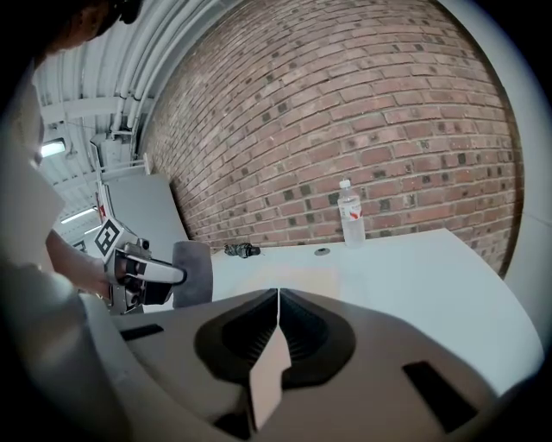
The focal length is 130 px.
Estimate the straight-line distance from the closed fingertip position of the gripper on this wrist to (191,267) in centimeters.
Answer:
15.7

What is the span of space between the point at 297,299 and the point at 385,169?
50.2 cm

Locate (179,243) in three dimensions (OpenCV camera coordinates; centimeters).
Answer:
(-17.3, 3.3, 19.8)

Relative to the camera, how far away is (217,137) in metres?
0.617

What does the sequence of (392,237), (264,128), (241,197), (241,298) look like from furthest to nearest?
(241,197), (264,128), (392,237), (241,298)

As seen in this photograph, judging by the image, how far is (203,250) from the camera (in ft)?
0.713

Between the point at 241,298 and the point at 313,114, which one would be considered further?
the point at 313,114

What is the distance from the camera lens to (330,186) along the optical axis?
1.501 ft

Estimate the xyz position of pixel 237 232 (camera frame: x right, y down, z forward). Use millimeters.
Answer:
(-246, 51, 777)

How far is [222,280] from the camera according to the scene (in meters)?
0.488

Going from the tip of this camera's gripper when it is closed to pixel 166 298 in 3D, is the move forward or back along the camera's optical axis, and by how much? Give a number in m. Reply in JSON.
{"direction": "forward", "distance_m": 0.077}

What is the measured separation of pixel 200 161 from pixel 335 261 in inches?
37.28

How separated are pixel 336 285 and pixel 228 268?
0.484m

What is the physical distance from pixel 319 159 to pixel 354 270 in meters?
0.394

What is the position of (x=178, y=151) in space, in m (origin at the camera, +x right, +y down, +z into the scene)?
(-0.805, -0.595, 0.831)

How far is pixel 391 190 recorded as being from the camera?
1.182ft

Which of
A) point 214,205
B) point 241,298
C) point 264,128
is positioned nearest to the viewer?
point 241,298

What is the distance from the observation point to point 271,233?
65.8cm

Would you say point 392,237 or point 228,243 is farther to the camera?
point 228,243

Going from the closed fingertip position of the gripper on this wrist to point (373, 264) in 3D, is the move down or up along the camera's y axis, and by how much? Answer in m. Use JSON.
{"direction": "down", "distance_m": 0.058}

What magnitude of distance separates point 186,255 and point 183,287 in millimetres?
54

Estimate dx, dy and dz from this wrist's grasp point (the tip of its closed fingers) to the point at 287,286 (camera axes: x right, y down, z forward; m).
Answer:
(0.035, 0.124, 0.246)

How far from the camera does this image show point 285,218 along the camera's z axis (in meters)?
0.593

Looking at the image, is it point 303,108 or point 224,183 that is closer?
point 303,108

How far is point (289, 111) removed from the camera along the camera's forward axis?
42.4 centimetres

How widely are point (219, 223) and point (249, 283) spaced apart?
55.1cm

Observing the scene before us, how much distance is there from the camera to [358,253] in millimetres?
377
